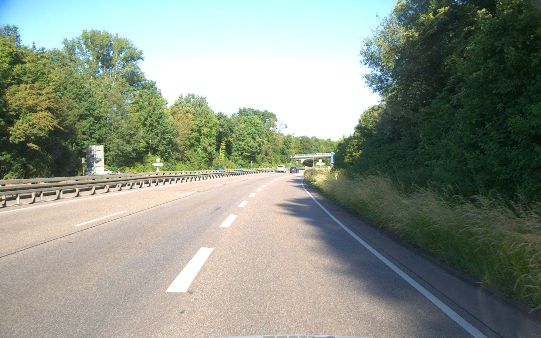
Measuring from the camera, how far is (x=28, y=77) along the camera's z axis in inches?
1791

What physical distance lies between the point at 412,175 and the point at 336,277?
600 inches

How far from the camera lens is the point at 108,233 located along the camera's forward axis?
10.5 metres

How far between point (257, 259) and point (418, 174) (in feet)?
43.4

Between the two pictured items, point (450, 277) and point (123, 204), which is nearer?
point (450, 277)

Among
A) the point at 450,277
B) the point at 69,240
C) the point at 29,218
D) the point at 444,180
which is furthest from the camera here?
the point at 444,180

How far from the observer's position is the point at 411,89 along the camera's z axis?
82.5 ft

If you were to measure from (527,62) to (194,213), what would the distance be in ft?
34.9

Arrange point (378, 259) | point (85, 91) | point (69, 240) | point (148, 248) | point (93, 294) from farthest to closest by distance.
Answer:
point (85, 91) > point (69, 240) > point (148, 248) > point (378, 259) > point (93, 294)

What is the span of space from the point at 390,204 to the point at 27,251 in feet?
23.8

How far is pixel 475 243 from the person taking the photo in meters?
6.26

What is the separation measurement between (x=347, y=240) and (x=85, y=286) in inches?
225

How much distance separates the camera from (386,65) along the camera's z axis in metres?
28.9

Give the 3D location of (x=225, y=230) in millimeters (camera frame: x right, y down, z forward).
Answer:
(-1210, 1490, 11083)

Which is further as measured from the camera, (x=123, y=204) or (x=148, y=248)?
(x=123, y=204)

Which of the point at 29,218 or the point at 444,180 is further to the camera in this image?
the point at 444,180

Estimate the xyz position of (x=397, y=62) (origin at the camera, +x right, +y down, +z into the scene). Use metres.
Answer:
(7.18, -5.78, 26.69)

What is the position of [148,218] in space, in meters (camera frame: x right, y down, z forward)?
(-3.78, 1.48, 13.55)

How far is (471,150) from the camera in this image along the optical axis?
1439 centimetres

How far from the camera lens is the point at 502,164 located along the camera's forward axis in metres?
13.8

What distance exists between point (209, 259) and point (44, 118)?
41452 millimetres

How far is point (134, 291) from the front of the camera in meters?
5.71

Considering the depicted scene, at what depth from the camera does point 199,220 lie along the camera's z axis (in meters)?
13.2
